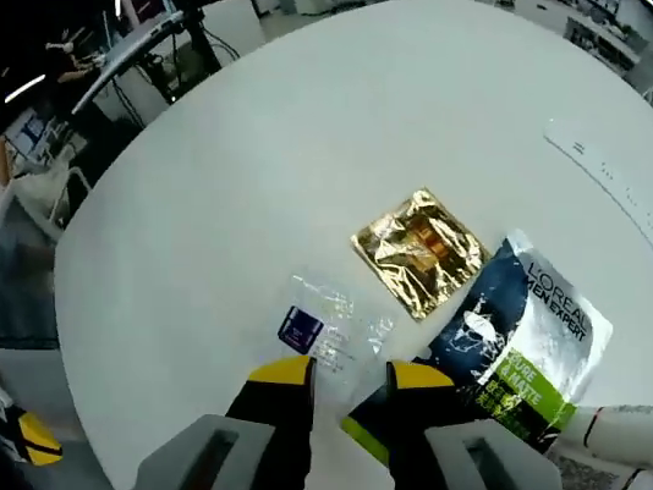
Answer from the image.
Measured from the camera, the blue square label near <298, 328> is 0.144 m away.
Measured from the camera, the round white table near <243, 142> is 0.224 m away.
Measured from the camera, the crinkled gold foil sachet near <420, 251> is 0.149 m away.
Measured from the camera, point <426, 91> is 0.212 m away.
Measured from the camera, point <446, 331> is 0.123 m away.
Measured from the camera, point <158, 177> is 0.236 m away.
